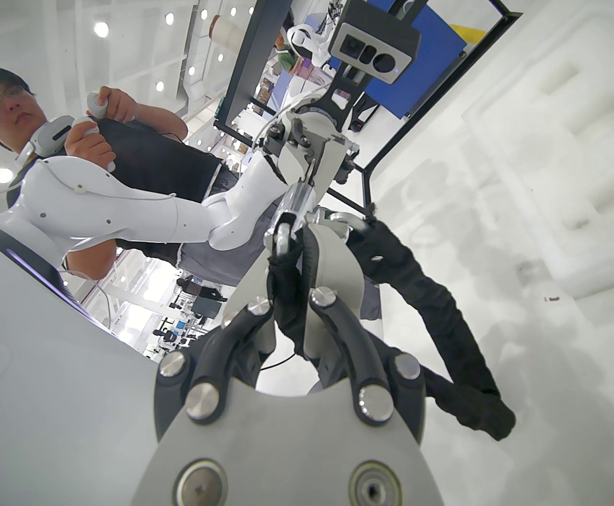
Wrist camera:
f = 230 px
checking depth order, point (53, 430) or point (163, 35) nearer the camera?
Point (53, 430)

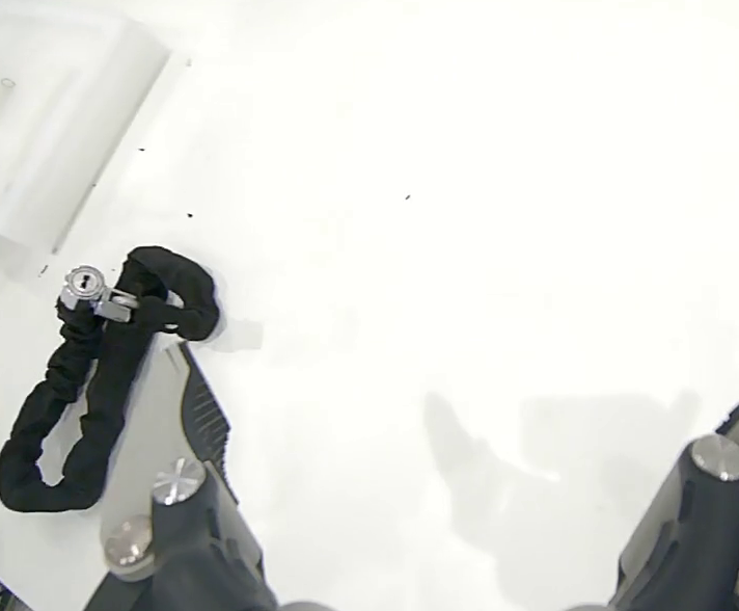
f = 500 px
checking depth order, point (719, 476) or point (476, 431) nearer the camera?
Point (719, 476)

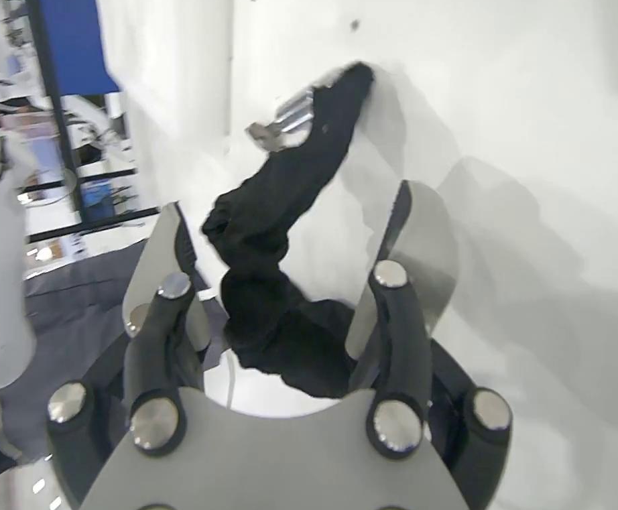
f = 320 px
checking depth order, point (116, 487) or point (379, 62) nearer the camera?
Point (116, 487)

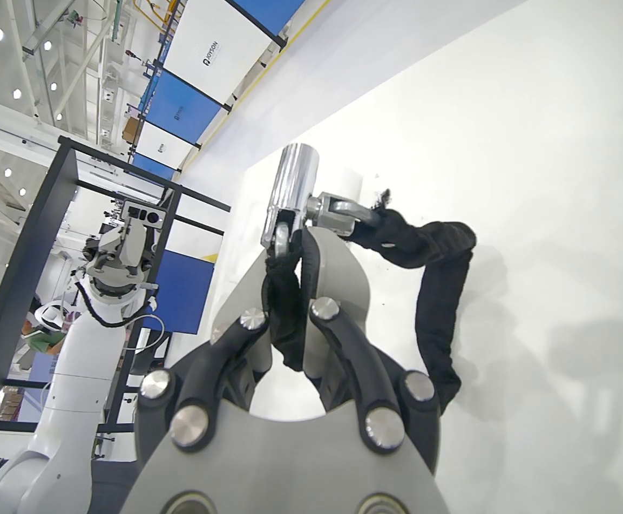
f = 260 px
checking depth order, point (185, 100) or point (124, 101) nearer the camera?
Point (185, 100)

